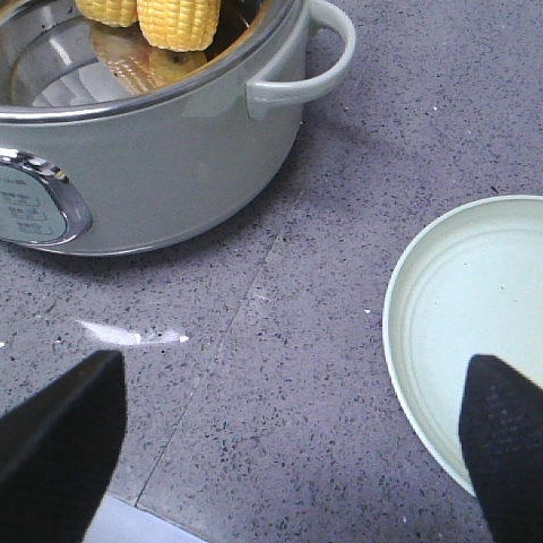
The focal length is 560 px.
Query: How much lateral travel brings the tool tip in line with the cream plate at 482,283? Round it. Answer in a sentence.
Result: Measured sideways from the fingers, the position of the cream plate at 482,283 is 12 cm right.
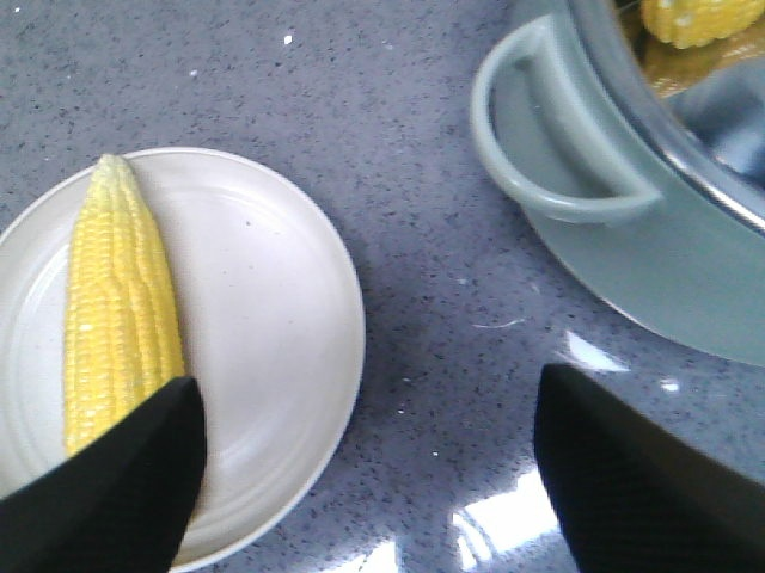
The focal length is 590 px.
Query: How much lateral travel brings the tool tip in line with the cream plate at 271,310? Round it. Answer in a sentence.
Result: Measured sideways from the fingers, the position of the cream plate at 271,310 is 5 cm left.
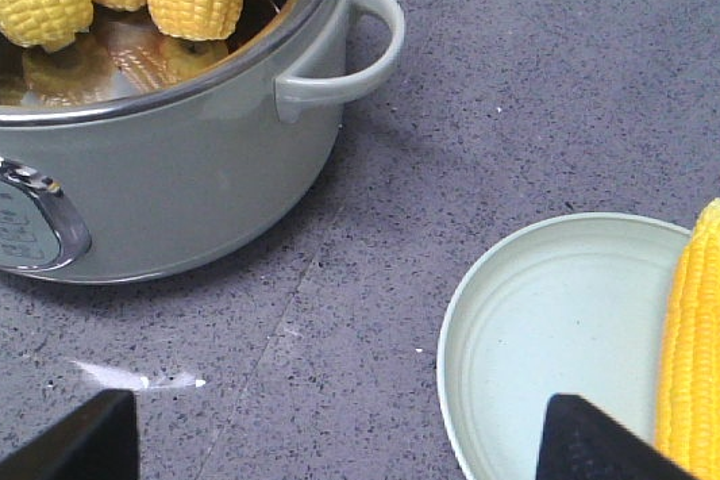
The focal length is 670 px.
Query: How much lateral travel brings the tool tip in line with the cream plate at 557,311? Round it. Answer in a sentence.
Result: Measured sideways from the fingers, the position of the cream plate at 557,311 is 11 cm right.
